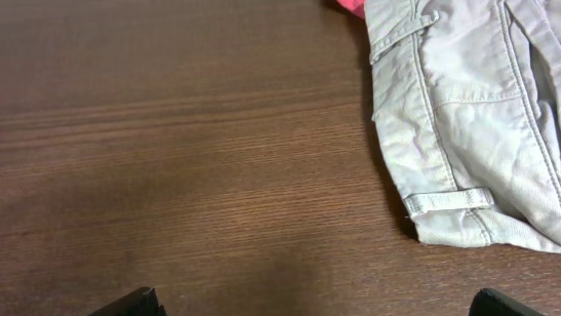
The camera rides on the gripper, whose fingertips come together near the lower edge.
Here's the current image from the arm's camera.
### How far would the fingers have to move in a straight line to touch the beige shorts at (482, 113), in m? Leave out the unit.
0.16

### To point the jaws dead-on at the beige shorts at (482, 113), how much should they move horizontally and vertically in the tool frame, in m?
right 0.10 and up 0.03

